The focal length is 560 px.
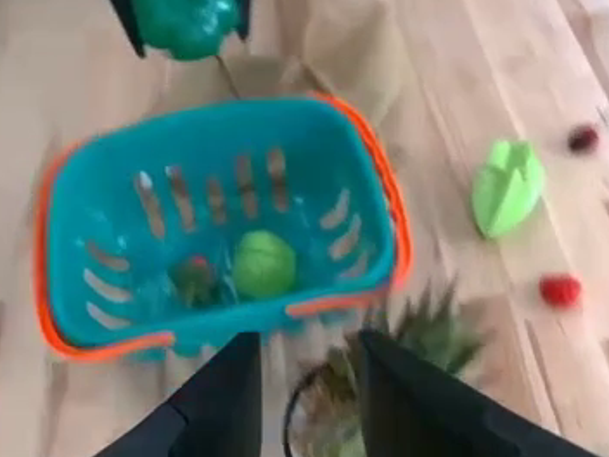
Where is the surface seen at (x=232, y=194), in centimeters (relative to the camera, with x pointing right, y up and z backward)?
(-6.0, 2.7, -46.4)

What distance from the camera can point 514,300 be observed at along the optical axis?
424mm

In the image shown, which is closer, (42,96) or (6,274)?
(6,274)

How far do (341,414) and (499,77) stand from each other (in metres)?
0.369

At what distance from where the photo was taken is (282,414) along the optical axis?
384 mm

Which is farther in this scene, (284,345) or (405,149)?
(405,149)

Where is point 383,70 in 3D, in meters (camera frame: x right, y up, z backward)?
(0.066, 0.136, -0.498)

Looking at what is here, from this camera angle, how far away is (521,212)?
0.436 metres

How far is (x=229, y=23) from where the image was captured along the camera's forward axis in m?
0.256

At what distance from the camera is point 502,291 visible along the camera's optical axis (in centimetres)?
42.8

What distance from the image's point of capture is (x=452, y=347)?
11.96 inches

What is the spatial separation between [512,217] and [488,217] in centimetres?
1.8

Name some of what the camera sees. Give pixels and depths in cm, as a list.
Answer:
- green ball (263, 265): 39.5 cm

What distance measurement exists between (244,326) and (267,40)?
13.94 inches

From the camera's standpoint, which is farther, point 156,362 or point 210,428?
point 156,362

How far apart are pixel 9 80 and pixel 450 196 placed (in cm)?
45.3

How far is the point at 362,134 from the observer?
0.400 meters

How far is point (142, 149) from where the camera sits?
1.310 feet
